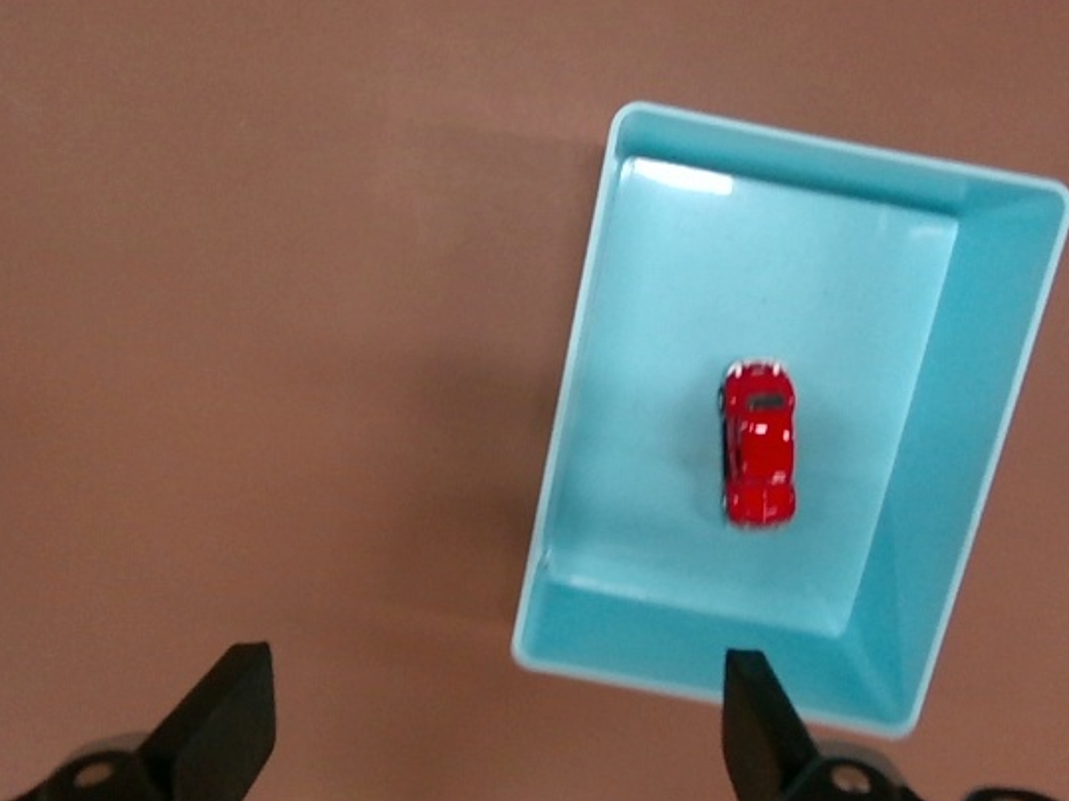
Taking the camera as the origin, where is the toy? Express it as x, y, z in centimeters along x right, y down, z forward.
(12.3, 3.0, 46.3)

